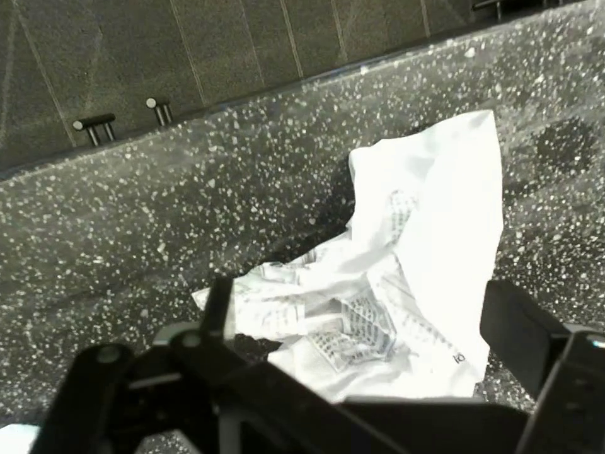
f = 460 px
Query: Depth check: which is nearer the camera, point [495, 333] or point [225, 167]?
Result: point [495, 333]
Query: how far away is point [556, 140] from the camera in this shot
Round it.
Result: 26 centimetres
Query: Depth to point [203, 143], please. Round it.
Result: 23 centimetres
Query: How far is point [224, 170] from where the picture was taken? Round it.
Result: 23 centimetres
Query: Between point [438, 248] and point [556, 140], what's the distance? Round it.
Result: 10 centimetres
